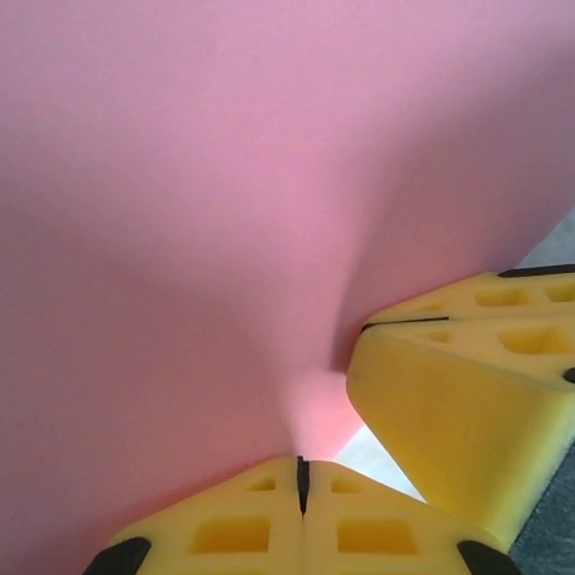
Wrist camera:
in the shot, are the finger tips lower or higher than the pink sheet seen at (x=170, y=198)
lower

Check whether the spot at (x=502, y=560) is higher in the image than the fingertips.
no

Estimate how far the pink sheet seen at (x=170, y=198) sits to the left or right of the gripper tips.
left 1.9 centimeters

